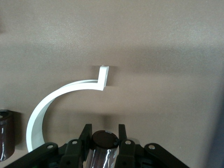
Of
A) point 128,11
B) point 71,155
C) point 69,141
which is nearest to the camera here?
point 71,155

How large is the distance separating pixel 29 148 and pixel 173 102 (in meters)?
0.191

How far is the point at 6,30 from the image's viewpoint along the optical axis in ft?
0.516

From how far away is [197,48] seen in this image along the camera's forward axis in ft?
0.504

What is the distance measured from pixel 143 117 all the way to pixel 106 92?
58mm

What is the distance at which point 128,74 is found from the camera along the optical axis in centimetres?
16.5

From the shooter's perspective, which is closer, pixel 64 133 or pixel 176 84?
pixel 176 84

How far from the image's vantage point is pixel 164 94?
6.67 inches

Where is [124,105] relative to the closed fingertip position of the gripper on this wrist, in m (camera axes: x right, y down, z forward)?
(0.024, -0.037, 0.011)

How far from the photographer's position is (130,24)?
0.150 m

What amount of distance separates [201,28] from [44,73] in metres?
0.190

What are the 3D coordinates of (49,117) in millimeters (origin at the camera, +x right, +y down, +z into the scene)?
(-86, 43, 184)

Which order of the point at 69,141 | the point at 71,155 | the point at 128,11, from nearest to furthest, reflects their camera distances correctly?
the point at 71,155
the point at 69,141
the point at 128,11

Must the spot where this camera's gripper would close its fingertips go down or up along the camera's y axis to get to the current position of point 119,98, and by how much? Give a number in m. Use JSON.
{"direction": "up", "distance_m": 0.045}

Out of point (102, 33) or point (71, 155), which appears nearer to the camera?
point (71, 155)

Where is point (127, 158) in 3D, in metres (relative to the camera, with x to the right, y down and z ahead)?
(0.009, 0.048, 0.089)

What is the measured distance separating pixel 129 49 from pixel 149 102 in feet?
0.233

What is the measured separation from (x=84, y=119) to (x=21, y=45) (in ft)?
0.395

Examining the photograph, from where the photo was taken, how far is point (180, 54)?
15.6cm

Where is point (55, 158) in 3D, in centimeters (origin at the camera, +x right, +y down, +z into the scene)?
(-4.5, 5.8, 10.6)

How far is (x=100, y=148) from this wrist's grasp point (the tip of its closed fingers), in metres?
0.039

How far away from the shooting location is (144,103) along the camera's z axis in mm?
174

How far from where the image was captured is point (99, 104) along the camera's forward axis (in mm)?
176

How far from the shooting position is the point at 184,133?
0.183 m

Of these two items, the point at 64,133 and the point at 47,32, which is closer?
the point at 47,32

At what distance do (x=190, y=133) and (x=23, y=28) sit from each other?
9.76 inches

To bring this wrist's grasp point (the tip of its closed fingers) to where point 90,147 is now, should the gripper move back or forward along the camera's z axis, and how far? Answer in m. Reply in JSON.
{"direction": "back", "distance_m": 0.029}
